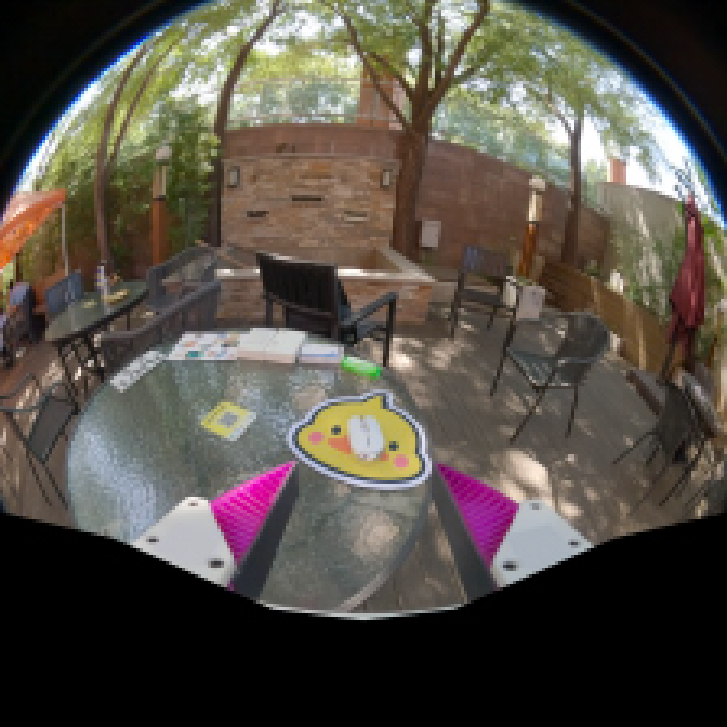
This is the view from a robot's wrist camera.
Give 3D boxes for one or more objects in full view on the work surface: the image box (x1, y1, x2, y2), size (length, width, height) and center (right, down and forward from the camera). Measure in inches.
1. yellow duck mouse pad: [289, 389, 432, 490]; [8.8, 8.7, 1.1]; [0.0, 5.0, 18.6] in

